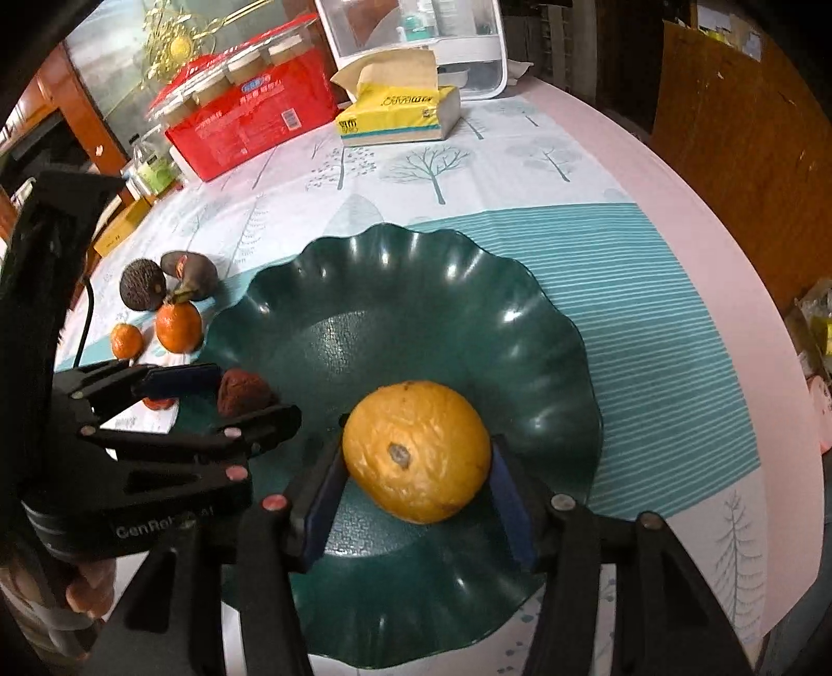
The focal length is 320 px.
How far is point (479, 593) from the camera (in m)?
0.099
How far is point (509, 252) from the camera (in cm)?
19.9
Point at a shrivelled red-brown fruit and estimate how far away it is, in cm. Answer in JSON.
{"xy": [240, 390], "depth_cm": 15.1}
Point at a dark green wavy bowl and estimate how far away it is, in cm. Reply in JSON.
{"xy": [416, 270], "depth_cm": 18.3}
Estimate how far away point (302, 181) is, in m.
0.314
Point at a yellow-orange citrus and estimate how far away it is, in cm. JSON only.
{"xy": [416, 450], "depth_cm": 9.6}
